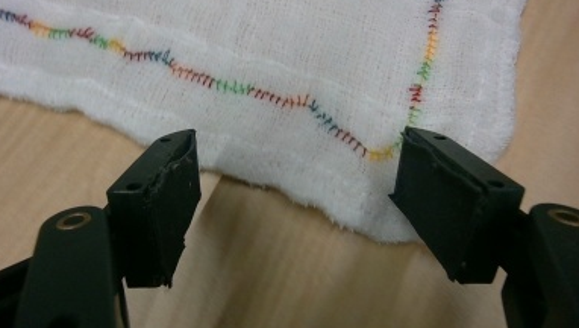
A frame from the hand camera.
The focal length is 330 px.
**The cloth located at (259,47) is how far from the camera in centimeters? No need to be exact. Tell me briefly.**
15 cm.

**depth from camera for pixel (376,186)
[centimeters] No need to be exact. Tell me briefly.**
14 cm.

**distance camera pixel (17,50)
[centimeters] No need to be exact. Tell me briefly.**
About 15 cm.

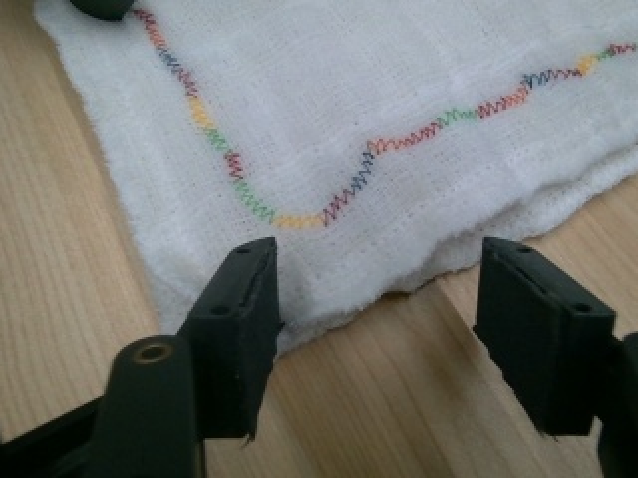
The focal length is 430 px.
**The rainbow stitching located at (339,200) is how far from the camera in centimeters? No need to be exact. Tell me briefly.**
12 cm.

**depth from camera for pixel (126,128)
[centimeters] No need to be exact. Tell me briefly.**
14 cm.

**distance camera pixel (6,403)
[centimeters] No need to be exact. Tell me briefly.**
About 10 cm.

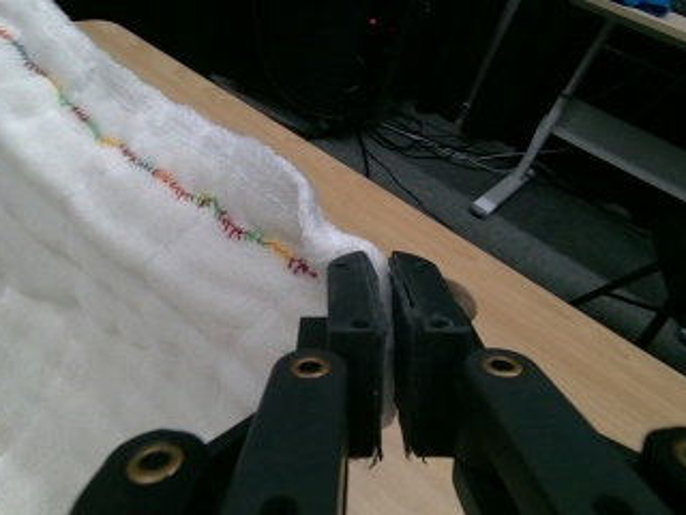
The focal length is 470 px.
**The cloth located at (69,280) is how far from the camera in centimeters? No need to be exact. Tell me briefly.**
19 cm.

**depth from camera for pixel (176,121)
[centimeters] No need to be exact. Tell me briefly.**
18 cm.

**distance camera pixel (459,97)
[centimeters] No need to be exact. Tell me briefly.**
About 218 cm.

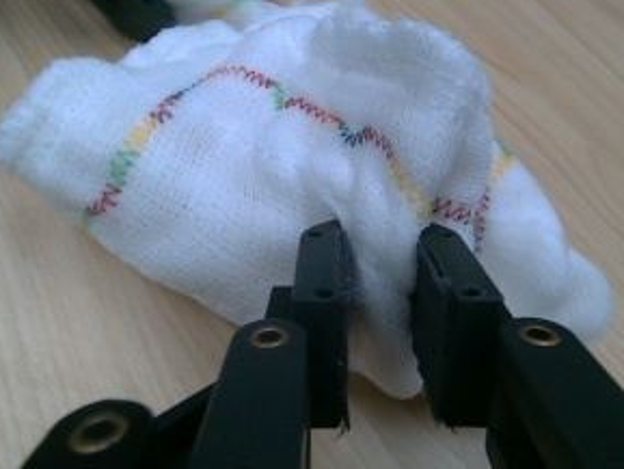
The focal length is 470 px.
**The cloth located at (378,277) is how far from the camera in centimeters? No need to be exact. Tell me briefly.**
9 cm.

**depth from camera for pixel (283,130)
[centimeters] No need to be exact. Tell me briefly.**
10 cm.

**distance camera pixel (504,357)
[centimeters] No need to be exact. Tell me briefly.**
About 7 cm.

